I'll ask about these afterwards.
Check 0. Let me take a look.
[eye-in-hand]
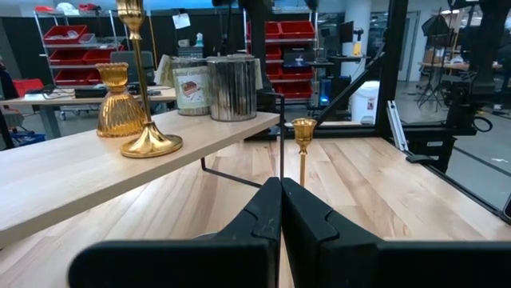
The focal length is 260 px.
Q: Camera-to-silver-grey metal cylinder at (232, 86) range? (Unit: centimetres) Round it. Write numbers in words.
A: thirty-eight centimetres
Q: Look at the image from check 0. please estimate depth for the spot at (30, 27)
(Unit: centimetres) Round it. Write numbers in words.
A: three hundred ninety centimetres
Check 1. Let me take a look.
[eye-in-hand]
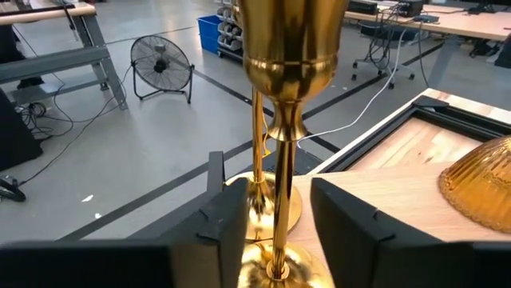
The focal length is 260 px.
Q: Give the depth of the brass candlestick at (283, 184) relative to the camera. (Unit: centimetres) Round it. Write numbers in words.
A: nine centimetres
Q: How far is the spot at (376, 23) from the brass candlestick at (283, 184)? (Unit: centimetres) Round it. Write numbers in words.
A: two hundred nine centimetres
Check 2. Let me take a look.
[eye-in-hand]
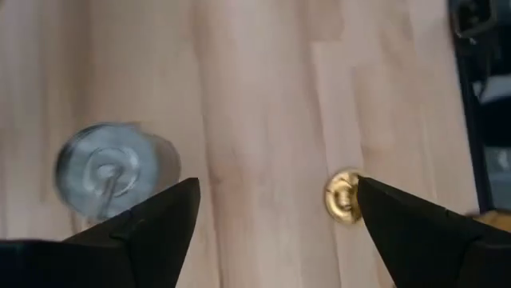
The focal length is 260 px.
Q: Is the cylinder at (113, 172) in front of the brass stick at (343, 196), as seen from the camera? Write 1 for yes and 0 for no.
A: 1
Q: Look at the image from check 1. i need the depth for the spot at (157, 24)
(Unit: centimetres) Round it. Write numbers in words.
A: four hundred forty-two centimetres
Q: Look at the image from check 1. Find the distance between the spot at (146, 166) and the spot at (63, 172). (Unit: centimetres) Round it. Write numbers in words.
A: fifty-four centimetres
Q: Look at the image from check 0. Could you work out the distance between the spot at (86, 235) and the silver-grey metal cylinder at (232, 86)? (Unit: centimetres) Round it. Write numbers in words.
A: thirty-one centimetres
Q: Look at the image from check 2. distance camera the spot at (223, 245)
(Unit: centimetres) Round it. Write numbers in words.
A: twenty-nine centimetres
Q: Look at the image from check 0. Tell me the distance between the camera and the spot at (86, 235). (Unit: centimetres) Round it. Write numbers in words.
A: thirty-eight centimetres
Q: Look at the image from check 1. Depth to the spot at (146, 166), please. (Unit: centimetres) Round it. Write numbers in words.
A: one hundred seventy-four centimetres
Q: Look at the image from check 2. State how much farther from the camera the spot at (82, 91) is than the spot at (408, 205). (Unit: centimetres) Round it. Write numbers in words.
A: twenty centimetres
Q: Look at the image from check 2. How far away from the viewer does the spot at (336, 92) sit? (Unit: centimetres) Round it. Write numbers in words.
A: thirty-two centimetres
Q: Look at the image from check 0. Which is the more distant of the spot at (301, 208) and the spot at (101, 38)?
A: the spot at (101, 38)
